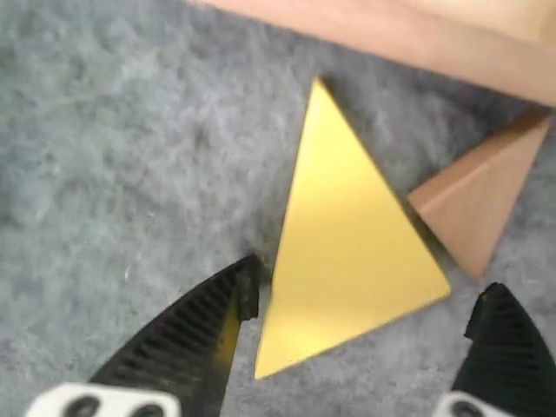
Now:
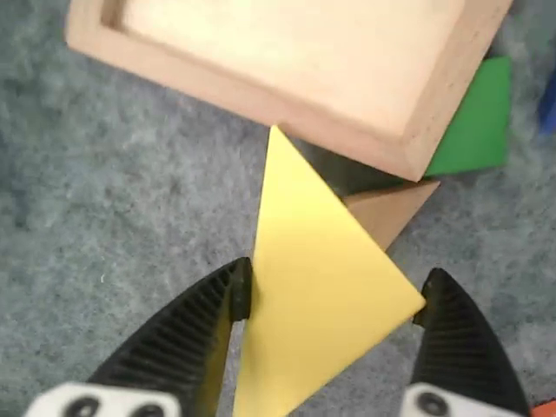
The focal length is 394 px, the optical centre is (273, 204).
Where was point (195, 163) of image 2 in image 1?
[224, 97]
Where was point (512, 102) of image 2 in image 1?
out of view
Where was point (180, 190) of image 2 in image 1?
[208, 141]
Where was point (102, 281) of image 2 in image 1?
[126, 277]
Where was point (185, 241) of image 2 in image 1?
[228, 213]
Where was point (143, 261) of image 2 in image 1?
[176, 248]
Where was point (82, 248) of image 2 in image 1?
[91, 240]
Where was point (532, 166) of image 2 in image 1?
out of view
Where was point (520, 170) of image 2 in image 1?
out of view
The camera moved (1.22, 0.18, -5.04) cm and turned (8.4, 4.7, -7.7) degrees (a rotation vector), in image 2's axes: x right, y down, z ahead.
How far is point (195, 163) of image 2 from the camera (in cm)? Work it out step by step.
In image 1: (224, 97)
Lens distortion: small
With the camera's turn undone = (224, 97) rotated by (-8.4, -4.7, 7.7) degrees = (204, 148)
Shift in y = 148 - 163 = -15 px
Pixels from centre = 148 - 204 = -56 px
Depth = (focal length * move down - pixels from centre * move ahead) / shift = (394 * 0.18 - (-56) * (-5.04)) / (-15) = (70.92 - 282.24) / (-15) = -211.32 / (-15) = 14.1 cm
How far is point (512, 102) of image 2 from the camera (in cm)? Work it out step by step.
In image 1: out of view, so can't triangulate
Depth by eye: about 14.1 cm
